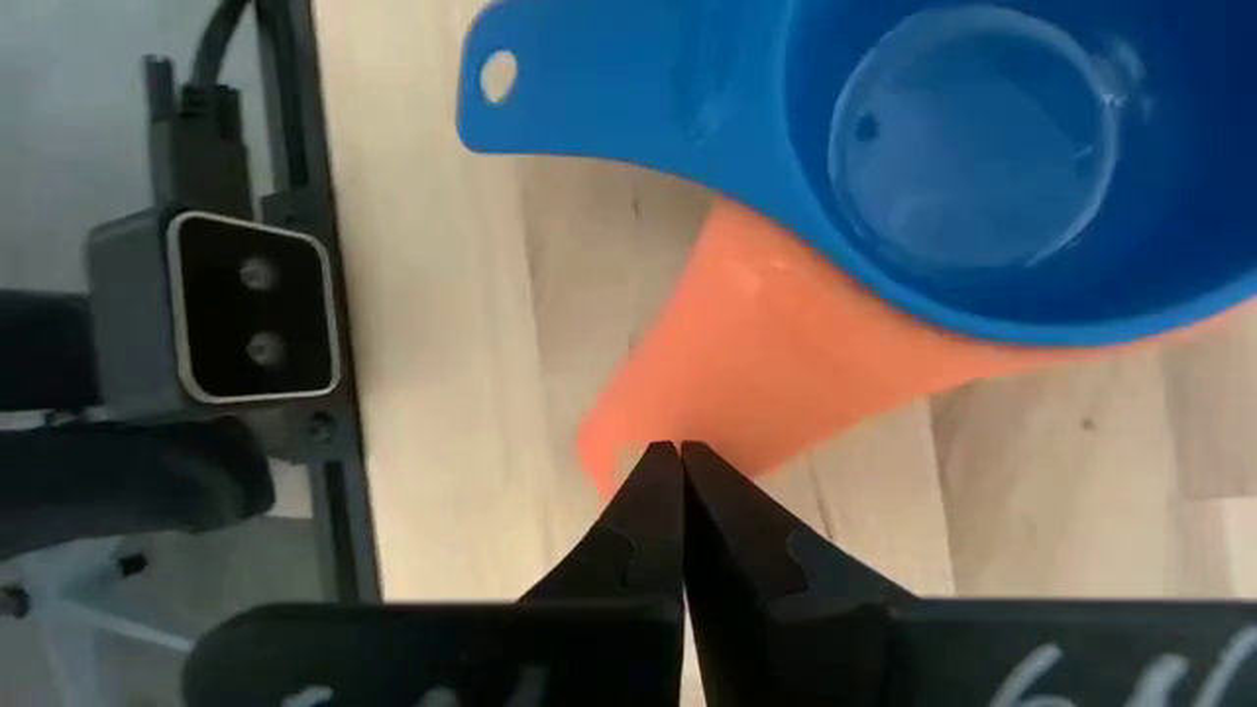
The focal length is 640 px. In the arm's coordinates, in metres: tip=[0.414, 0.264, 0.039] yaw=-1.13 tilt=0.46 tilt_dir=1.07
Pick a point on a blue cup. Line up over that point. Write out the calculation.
Blue cup: pixel (996, 148)
Spot straight below the gripper: (720, 434)
Offset right in the picture ≈ 0.058 m
Offset up in the picture ≈ 0.062 m
Picture right, in the arm's axes = (cos(yaw), sin(yaw)) = (cos(-1.13), sin(-1.13)) = (0.427, -0.904)
Picture up, in the arm's axes = (-sin(yaw), cos(yaw)) = (0.904, 0.427)
Move = offset right · picture right + offset up · picture up = 0.058 · (0.427, -0.904) + 0.062 · (0.904, 0.427) = (0.081, -0.026) m
Target = tip + move = (0.414, 0.264) + (0.081, -0.026) = (0.495, 0.238) m
Distance to move = √(0.081² + (-0.026)²) = 0.085 m
Lined up before the move (within 0.02 m)? 0.085 ≥ 0.02, so no
